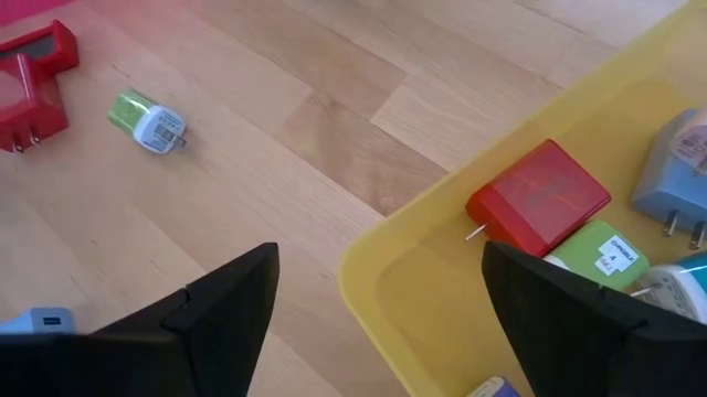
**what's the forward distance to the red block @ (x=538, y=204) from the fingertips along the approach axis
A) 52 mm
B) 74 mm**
B

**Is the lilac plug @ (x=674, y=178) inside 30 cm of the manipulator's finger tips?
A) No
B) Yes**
B

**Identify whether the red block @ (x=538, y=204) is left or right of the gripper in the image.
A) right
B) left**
A

